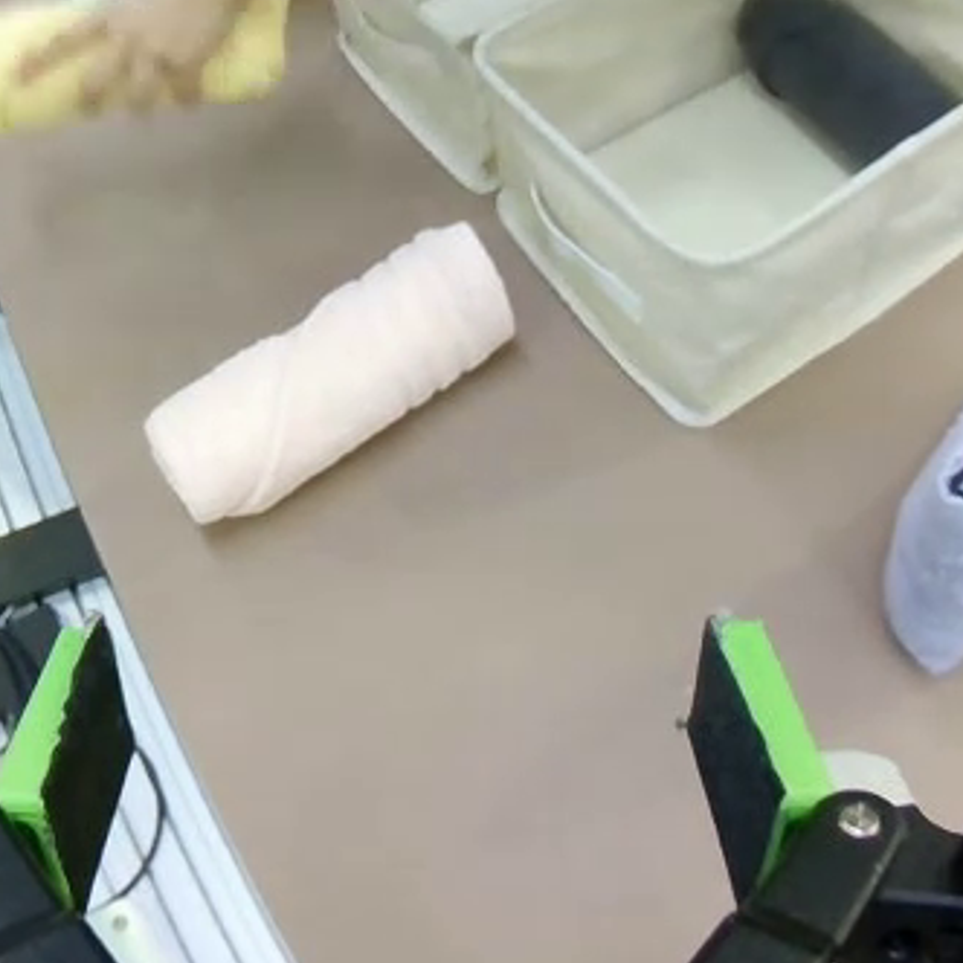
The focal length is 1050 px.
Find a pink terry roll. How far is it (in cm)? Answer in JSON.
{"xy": [422, 320], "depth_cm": 58.1}
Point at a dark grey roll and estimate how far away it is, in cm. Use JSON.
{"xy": [822, 59], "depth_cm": 62.5}
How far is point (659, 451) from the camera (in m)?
0.580
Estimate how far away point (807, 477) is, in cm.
55.2
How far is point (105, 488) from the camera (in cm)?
64.1
